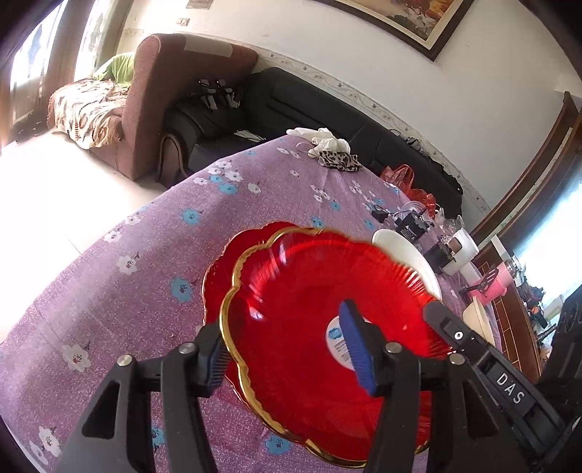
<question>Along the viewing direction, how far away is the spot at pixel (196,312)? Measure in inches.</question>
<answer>around 6.6 in</answer>
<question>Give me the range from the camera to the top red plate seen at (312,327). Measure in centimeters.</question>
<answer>around 13.1 cm</answer>
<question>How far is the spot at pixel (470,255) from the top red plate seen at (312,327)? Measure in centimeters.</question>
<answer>around 52.1 cm</answer>
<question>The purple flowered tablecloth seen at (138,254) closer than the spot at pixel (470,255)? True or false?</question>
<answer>true</answer>
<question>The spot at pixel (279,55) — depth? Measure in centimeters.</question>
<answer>around 124.3 cm</answer>
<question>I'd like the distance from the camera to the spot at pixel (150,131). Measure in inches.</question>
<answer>around 36.6 in</answer>
